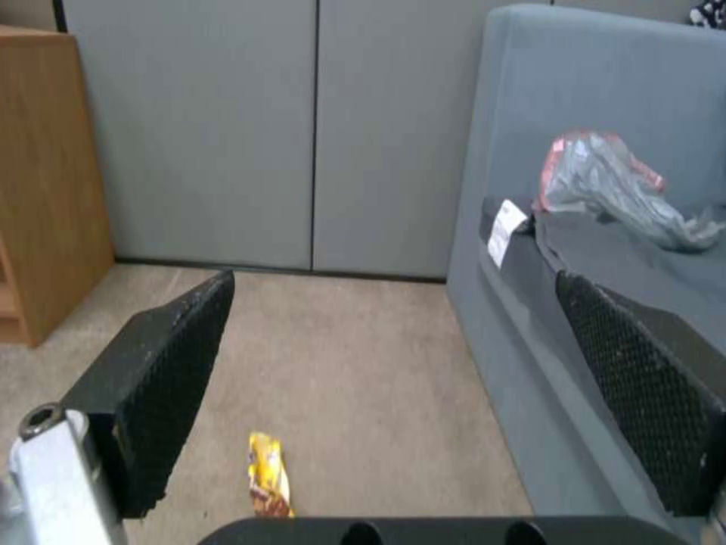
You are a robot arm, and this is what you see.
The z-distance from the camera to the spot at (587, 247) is 0.537 meters.
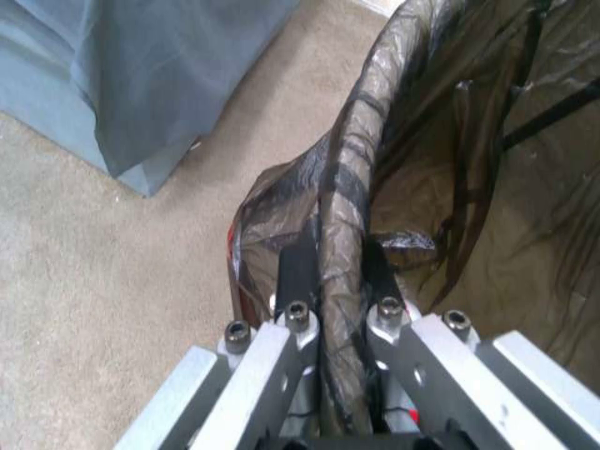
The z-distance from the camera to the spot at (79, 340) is 0.440 meters.
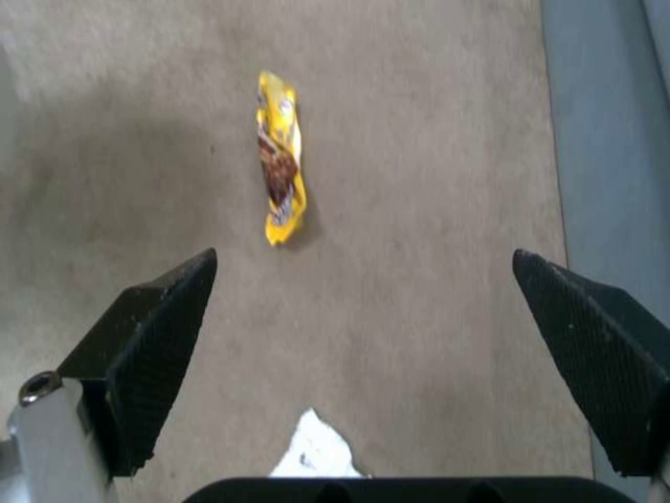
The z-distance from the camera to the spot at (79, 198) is 0.405 meters.
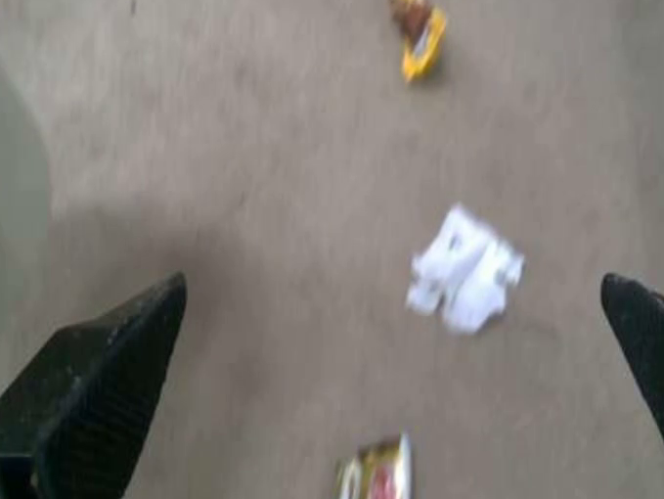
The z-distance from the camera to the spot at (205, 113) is 0.569 meters.
